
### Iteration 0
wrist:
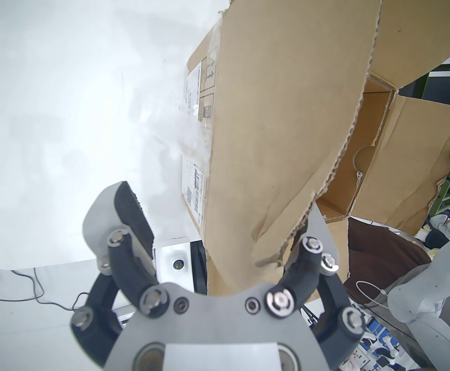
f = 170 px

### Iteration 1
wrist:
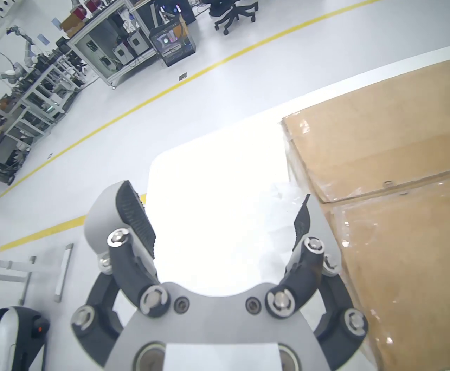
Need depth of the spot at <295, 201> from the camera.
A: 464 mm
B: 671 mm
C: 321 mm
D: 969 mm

C

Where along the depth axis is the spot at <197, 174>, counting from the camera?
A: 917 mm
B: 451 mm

B

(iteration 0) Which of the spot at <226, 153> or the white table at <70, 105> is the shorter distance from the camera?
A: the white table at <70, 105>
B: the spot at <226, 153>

B

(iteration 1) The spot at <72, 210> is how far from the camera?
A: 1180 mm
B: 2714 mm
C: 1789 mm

C

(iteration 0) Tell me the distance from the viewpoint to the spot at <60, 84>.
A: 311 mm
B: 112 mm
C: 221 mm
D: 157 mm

C

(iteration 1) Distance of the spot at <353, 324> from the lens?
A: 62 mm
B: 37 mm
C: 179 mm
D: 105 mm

A

